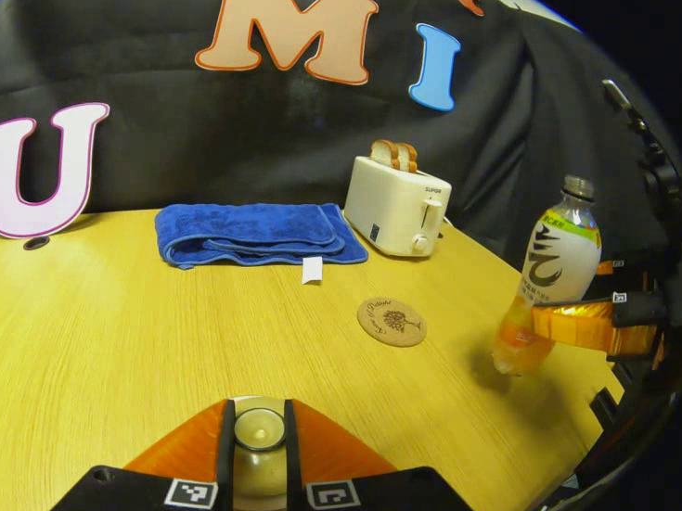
Pixel 206,190 appears at a camera distance of 21 inches.
Pixel 290,126 appears at a camera distance of 20 inches.
Pixel 431,85 appears at a camera distance of 22 inches.
Pixel 469,362 appears at a camera distance of 12 inches.
Pixel 197,191 appears at a camera distance of 20 inches.
Pixel 199,421 appears at a camera distance of 4 inches.
From the viewpoint of this photo, pixel 295,235 is 18 inches away.
Pixel 290,126 lies at a distance from pixel 197,191 of about 9 inches.
